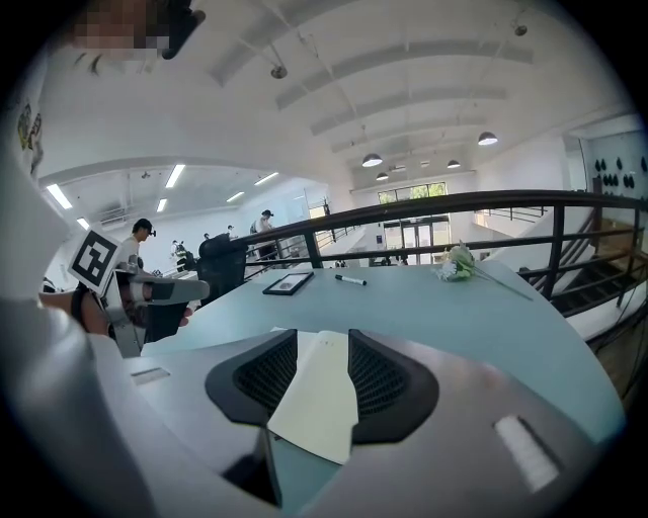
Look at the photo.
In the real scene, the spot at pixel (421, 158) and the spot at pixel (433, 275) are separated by 606.7cm, point to point.
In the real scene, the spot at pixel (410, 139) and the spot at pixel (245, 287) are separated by 589.1cm, point to point.
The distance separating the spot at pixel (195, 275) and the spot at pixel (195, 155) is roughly 153.7cm.
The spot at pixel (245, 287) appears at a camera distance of 72.9cm.
